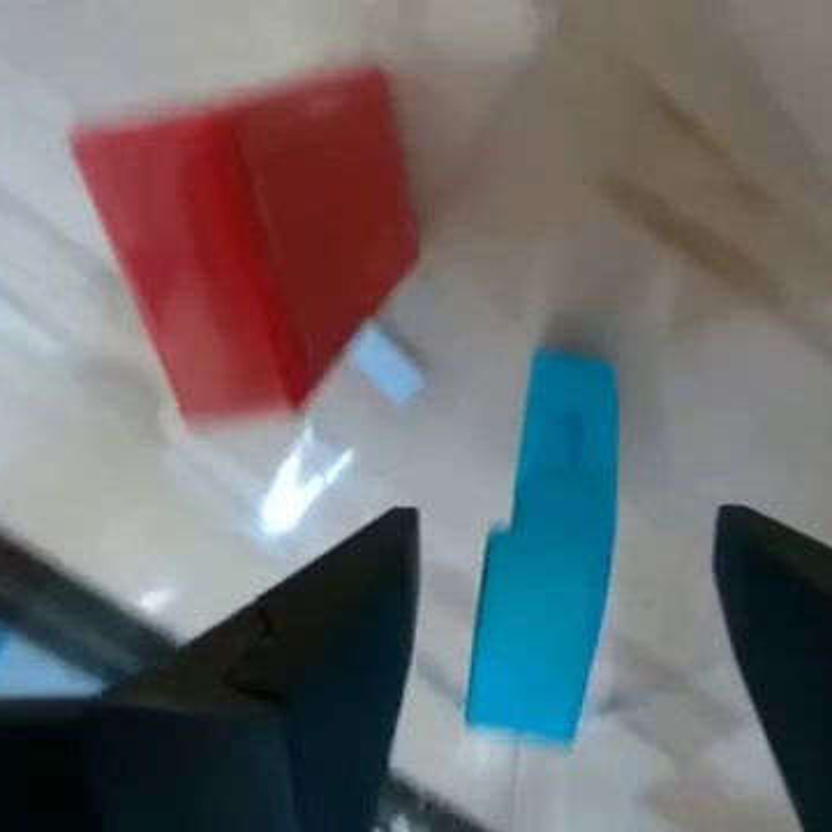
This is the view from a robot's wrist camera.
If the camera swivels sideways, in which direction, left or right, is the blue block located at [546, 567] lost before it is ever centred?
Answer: Left.
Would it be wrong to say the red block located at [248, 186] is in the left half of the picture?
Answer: No.
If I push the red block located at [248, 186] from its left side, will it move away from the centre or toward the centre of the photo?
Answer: Toward the centre.
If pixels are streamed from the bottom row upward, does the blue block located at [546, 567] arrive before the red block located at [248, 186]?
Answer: Yes.
